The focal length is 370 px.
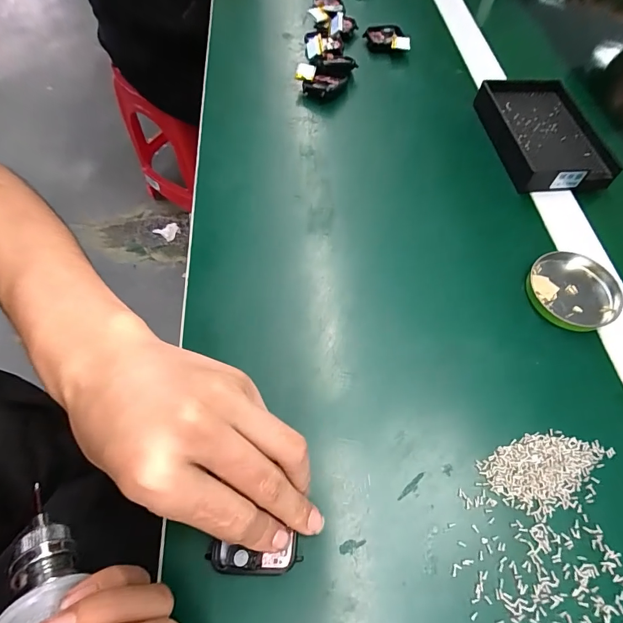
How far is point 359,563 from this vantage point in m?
0.193

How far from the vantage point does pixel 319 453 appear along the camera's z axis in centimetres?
21.9

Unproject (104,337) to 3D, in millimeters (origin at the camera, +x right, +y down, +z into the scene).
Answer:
(-106, 14, 198)

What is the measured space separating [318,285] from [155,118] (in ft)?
2.951

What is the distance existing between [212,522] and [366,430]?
0.108 meters

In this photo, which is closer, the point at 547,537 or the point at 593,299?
the point at 547,537

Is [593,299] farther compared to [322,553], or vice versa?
[593,299]

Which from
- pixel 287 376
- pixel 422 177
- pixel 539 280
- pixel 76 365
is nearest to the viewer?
pixel 76 365

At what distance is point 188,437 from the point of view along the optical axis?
14.6 centimetres

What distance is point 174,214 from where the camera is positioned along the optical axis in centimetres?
127.1

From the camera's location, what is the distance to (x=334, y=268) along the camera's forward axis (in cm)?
29.3

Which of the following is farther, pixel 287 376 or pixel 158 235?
pixel 158 235

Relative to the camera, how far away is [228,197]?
1.075 ft

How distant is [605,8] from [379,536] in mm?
1130

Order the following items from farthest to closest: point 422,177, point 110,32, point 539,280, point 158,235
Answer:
point 158,235 → point 110,32 → point 422,177 → point 539,280

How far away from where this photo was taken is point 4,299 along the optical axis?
0.218 metres

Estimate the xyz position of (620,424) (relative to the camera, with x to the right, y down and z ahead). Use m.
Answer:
(0.200, 0.073, 0.222)

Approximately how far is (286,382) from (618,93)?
1.372 meters

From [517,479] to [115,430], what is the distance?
0.702 feet

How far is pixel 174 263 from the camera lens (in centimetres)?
118.5

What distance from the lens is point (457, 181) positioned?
1.135 ft

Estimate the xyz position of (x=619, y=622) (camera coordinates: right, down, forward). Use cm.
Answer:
(15.9, 16.0, 17.3)

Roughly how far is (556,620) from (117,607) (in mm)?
208
